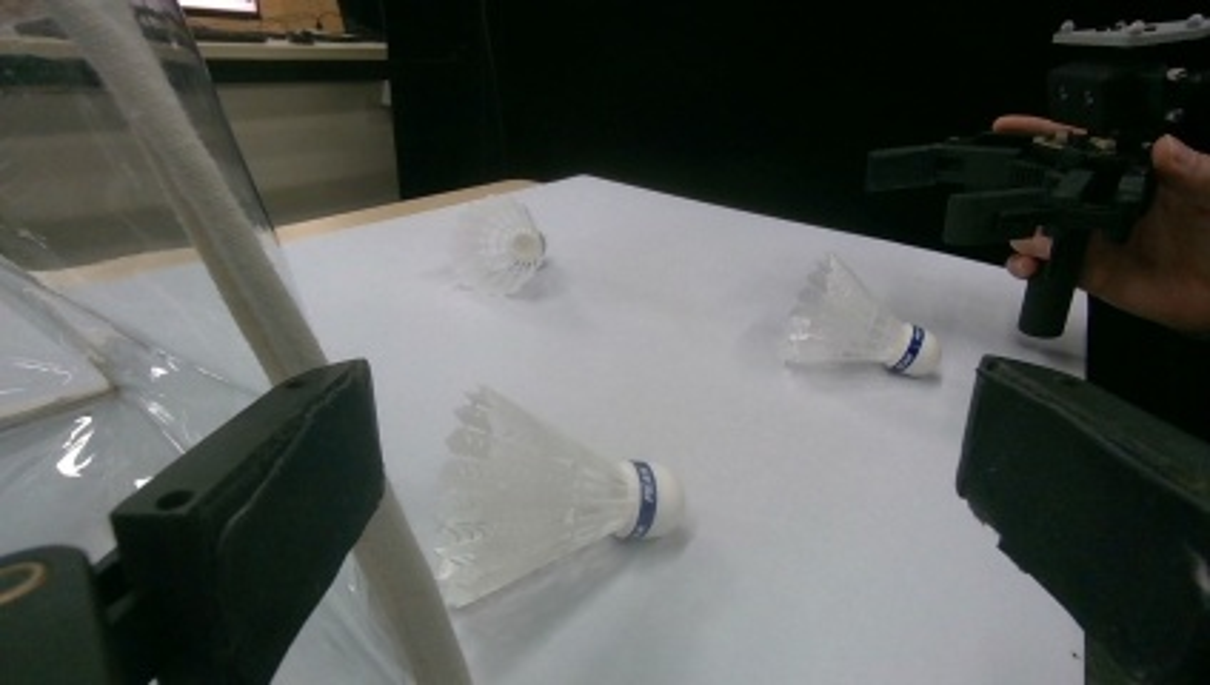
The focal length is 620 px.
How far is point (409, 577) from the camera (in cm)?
11.2
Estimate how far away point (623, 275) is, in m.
0.44
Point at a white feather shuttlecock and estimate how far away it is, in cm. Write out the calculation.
Position in the image: (497, 238)
Opposite edges: (455, 245), (543, 245)
Apparent size = 543 - 455 = 88 px
Actual size ≈ 5.8 cm
Depth = focal length × actual size / apparent size = 620 × 5.8 / 88 = 40.9 cm
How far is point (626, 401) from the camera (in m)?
0.30
